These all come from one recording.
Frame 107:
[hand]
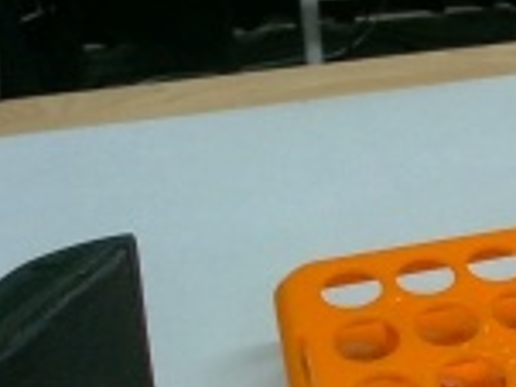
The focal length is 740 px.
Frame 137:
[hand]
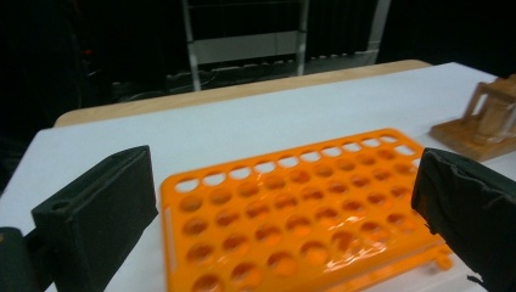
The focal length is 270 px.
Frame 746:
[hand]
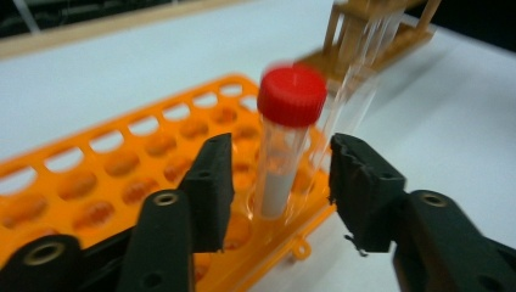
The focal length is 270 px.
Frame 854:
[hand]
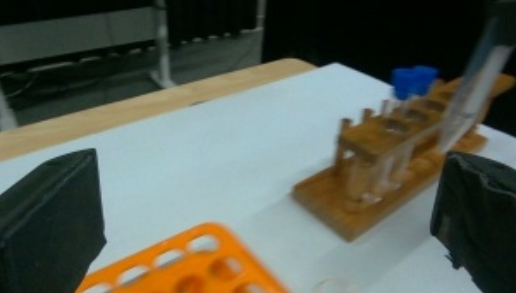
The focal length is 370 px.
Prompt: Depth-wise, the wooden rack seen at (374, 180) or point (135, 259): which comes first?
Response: point (135, 259)

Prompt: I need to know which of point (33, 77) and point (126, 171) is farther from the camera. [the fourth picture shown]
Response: point (33, 77)

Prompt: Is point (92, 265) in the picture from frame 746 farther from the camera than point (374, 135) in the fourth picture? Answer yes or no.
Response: no

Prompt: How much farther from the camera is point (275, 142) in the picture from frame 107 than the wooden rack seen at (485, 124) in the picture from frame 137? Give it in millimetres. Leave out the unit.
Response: 104

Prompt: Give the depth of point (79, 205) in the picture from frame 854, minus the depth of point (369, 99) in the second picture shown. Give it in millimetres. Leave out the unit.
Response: -365

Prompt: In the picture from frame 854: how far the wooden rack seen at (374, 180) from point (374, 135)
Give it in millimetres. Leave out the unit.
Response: 52

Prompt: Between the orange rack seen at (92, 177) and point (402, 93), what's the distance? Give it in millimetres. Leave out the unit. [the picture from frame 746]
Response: 301

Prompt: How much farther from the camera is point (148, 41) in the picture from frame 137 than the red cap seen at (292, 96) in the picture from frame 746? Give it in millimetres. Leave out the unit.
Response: 1449

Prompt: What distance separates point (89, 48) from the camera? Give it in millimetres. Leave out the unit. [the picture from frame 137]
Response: 1731

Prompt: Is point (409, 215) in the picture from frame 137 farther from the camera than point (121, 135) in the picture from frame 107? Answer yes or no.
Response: no

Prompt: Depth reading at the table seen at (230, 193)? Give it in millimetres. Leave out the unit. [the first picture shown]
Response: 367

